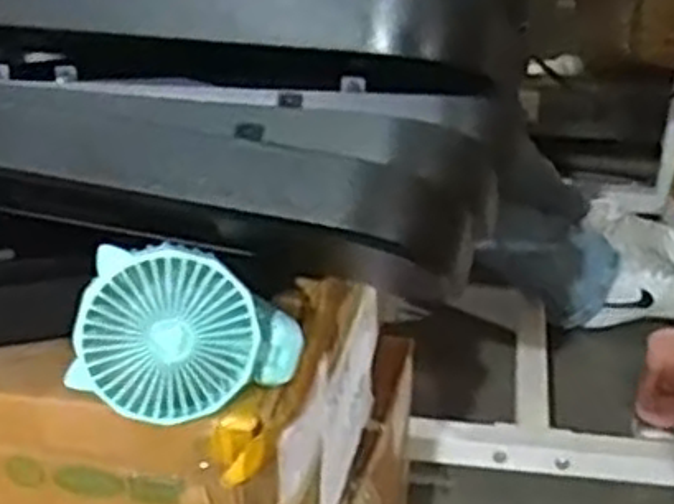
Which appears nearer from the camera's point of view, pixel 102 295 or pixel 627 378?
pixel 102 295

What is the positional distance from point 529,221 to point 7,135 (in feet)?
3.631

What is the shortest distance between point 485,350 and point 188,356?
1.019m

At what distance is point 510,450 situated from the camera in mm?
1243

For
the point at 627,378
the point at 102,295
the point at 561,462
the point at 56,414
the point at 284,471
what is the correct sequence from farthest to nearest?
the point at 627,378 > the point at 561,462 > the point at 284,471 > the point at 56,414 > the point at 102,295

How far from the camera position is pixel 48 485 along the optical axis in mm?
623

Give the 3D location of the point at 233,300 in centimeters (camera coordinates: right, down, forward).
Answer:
(-5.9, 2.8, 55.0)

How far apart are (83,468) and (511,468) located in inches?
29.83

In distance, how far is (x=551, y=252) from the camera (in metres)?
1.542

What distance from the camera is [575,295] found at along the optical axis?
154.1 centimetres

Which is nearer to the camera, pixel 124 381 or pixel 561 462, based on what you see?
pixel 124 381

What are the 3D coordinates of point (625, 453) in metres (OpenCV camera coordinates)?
(0.371, 0.260, 1.221)

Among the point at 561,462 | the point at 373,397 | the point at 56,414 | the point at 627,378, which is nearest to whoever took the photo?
the point at 56,414

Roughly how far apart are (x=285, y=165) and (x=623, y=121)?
1761 mm

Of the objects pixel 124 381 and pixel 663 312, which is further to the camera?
pixel 663 312

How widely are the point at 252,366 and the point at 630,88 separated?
1731mm

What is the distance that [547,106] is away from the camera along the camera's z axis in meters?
2.239

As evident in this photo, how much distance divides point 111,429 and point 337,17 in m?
0.297

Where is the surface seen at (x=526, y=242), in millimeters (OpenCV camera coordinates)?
(304, -14, 1540)

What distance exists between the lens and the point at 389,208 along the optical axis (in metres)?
0.540

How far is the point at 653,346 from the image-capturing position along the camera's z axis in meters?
1.251

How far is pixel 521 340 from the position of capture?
1448 mm

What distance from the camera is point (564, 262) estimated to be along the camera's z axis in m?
1.552
